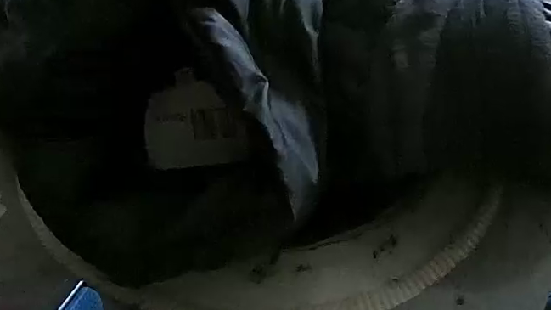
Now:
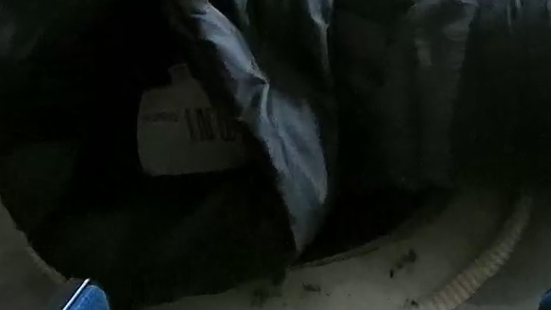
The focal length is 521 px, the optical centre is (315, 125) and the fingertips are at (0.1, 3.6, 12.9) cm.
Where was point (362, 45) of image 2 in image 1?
[348, 51]
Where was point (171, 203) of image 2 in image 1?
[176, 195]
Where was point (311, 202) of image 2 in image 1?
[307, 187]
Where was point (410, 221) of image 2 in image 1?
[391, 209]
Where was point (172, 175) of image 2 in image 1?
[178, 168]
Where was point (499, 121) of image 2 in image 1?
[467, 115]
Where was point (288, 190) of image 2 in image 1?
[288, 173]
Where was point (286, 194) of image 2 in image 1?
[287, 176]
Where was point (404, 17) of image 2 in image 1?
[384, 27]
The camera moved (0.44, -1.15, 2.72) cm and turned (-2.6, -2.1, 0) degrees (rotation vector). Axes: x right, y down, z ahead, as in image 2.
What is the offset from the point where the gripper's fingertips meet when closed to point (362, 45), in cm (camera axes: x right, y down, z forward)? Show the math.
In image 1: (348, 51)
Lens distortion: small
Corrected for the turn = (348, 51) rotated by (2.6, 2.1, 0) degrees = (368, 26)
Shift in y = 26 - 45 = -19 px
Pixels from centre = 26 - 125 = -99 px
Depth = (focal length * move down - pixels from centre * move ahead) / shift = (521 * (-1.15) - (-99) * 2.72) / (-19) = (-599.15 - (-269.28)) / (-19) = -329.87 / (-19) = 17.4 cm
Right of the camera = (x - centre x) * depth / focal length = (362 - 315) * 17.4 / 521 = 1.6 cm
Down from the camera = (y - centre y) * depth / focal length = (45 - 125) * 17.4 / 521 = -2.7 cm
From the fingertips = (right, down, depth) - fingertips = (1.6, -2.7, 17.4) - (0.1, 3.6, 12.9) = (1.5, -6.3, 4.5) cm
Is that point where the fingertips would close? no
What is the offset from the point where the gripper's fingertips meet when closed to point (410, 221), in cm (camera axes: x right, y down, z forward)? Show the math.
In image 1: (391, 209)
Lens distortion: small
Corrected for the turn = (391, 209) rotated by (2.6, 2.1, 0) degrees = (410, 185)
Shift in y = 185 - 221 = -36 px
Pixels from centre = 185 - 125 = 60 px
Depth = (focal length * move down - pixels from centre * move ahead) / shift = (521 * (-1.15) - 60 * 2.72) / (-36) = (-599.15 - 163.2) / (-36) = -762.35 / (-36) = 21.2 cm
Right of the camera ≈ 4.0 cm
Down from the camera ≈ 4.0 cm
From the fingertips = (right, down, depth) - fingertips = (4.0, 4.0, 21.2) - (0.1, 3.6, 12.9) = (3.9, 0.4, 8.3) cm
Is that point where the fingertips would close? no
